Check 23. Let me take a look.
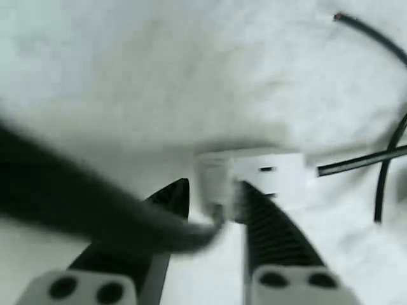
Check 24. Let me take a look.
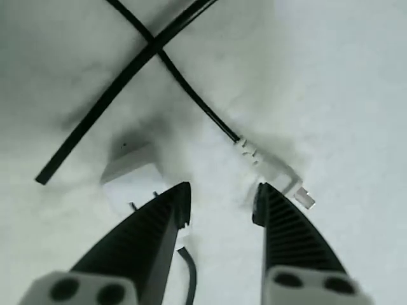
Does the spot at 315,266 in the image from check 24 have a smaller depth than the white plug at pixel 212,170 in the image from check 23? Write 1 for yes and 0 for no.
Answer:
1
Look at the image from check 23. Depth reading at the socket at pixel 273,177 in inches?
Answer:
about 5.6 in
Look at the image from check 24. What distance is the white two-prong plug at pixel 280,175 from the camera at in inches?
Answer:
about 5.8 in
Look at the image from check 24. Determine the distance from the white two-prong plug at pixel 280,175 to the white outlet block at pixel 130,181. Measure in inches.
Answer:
about 2.9 in
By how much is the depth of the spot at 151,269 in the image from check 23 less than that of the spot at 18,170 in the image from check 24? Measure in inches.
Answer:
2.0 in
